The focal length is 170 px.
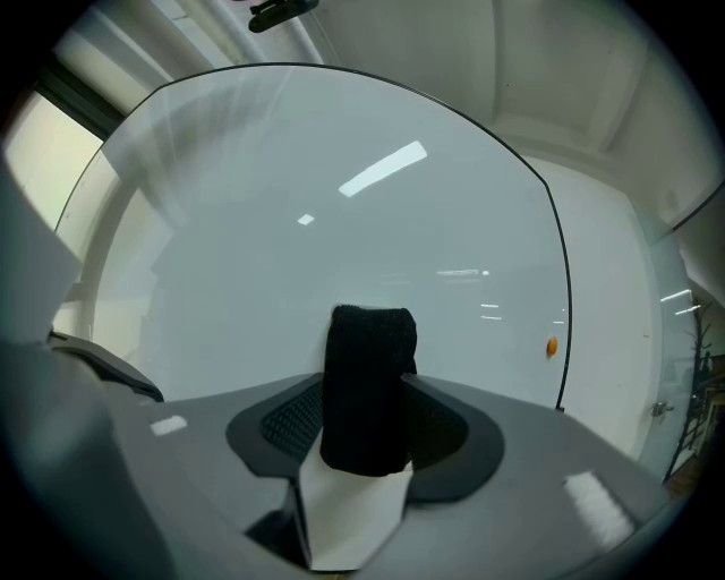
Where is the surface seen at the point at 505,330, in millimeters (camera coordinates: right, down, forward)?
(172, 52, 169)

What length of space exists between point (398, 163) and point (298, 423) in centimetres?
25.0

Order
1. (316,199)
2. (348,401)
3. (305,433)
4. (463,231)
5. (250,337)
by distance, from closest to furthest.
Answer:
1. (305,433)
2. (348,401)
3. (250,337)
4. (316,199)
5. (463,231)

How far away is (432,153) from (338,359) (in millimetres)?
284

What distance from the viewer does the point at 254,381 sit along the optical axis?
0.342ft

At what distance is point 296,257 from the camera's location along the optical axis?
0.129m

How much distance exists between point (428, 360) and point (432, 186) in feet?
0.638

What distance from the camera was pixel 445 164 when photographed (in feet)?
0.667

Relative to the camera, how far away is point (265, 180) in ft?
0.442

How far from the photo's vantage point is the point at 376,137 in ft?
0.596

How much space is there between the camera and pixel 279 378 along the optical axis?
0.358 ft

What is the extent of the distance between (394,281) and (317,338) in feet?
0.255

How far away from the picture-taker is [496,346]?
0.161m

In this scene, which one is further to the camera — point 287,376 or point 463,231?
point 463,231

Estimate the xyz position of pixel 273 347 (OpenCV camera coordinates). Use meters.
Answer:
(-0.066, 0.044, 0.113)

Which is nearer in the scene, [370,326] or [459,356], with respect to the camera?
[370,326]

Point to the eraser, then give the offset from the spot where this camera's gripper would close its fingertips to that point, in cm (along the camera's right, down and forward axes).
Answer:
(369, 380), offset (1.0, 0.1, -1.5)

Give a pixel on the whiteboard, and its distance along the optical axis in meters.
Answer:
[339,227], 0.143 meters

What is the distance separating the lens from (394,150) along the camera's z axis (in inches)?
7.21
